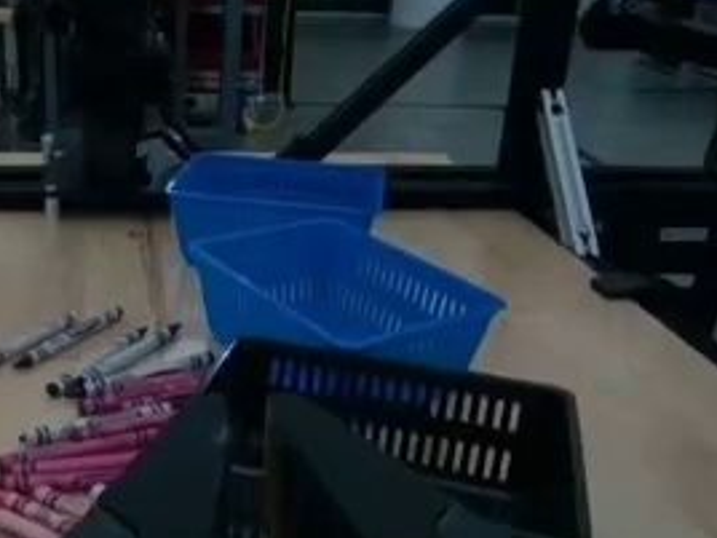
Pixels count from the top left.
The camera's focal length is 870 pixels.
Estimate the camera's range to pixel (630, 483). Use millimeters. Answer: It's about 444 millimeters away.
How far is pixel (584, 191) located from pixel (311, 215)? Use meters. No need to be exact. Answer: Somewhere around 0.25 meters.
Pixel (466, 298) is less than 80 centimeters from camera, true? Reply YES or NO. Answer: YES
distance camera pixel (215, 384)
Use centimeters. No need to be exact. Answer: That's 39 centimeters.
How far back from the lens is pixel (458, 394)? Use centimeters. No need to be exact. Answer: It's 41 centimeters away.
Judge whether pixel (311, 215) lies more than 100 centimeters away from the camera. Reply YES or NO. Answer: NO
